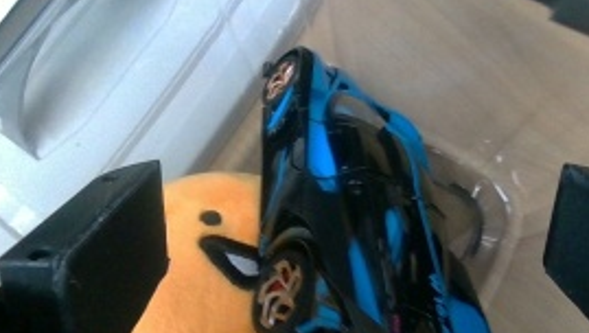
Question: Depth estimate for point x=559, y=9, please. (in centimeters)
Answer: 11.6 cm

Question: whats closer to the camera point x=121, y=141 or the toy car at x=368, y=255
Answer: the toy car at x=368, y=255

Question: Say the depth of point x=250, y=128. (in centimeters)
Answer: 24.0 cm

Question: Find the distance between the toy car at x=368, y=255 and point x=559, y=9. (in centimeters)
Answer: 7.8 cm

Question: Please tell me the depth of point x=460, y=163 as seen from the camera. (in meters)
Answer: 0.218 m

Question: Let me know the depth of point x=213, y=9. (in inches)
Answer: 10.3 in

